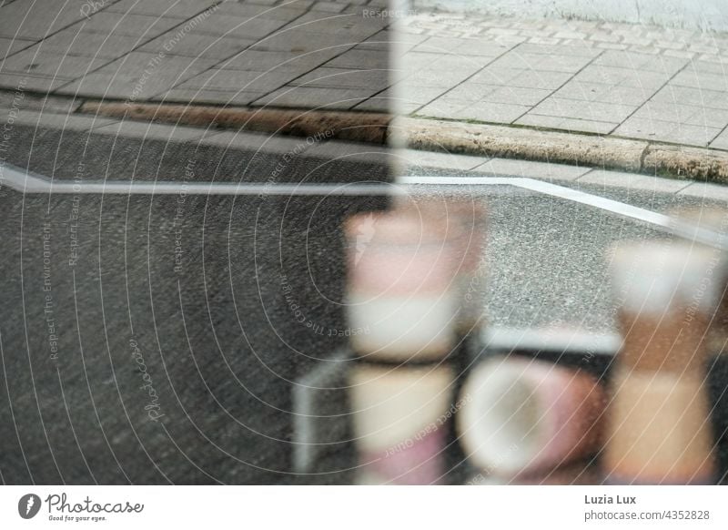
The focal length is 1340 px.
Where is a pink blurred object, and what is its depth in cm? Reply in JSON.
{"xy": [529, 417], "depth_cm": 91.7}
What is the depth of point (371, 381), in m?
0.921
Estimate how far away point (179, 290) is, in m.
0.932
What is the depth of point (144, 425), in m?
0.896
